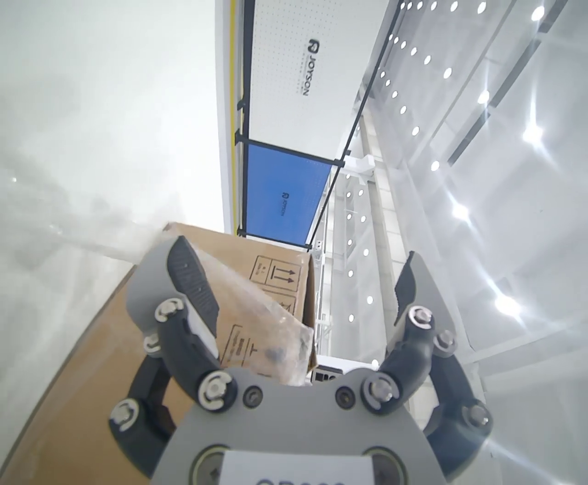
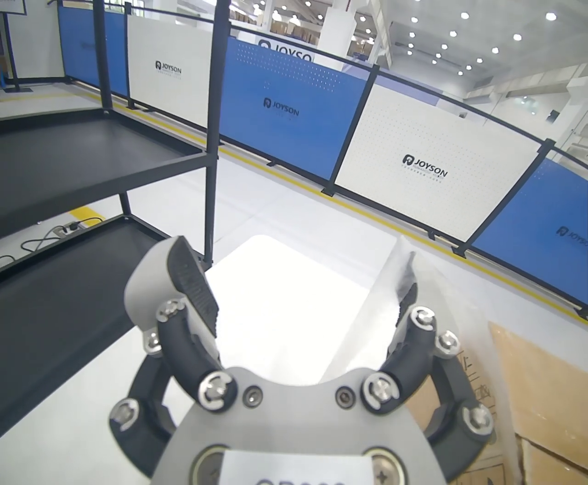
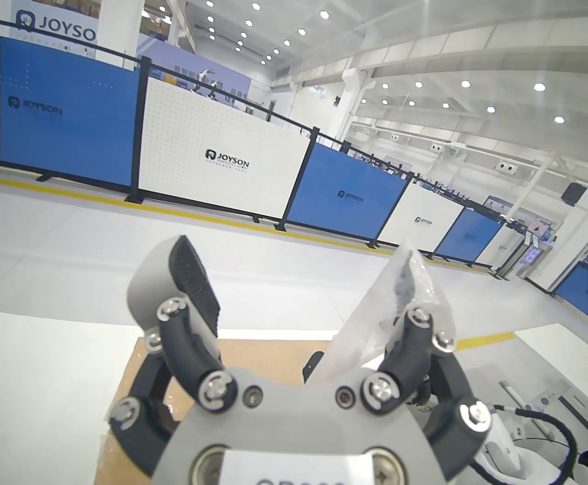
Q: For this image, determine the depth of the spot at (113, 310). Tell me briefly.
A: 110 cm from the camera.
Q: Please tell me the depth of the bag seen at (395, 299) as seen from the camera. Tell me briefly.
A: Estimated at 11 cm.
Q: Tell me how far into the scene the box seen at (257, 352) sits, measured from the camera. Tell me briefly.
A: 32 cm or so.
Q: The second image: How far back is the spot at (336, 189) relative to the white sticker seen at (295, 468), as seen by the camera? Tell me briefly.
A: 233 cm farther.
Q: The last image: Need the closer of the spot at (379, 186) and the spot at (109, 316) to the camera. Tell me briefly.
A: Going with the spot at (109, 316).
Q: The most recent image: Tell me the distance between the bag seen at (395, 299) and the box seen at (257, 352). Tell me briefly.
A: Straight line: 27 cm.
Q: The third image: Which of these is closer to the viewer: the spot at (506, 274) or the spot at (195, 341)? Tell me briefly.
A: Going with the spot at (195, 341).
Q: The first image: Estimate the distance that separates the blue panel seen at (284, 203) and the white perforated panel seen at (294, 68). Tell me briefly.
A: 146 cm
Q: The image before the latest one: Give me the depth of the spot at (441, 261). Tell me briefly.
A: Depth: 199 cm.
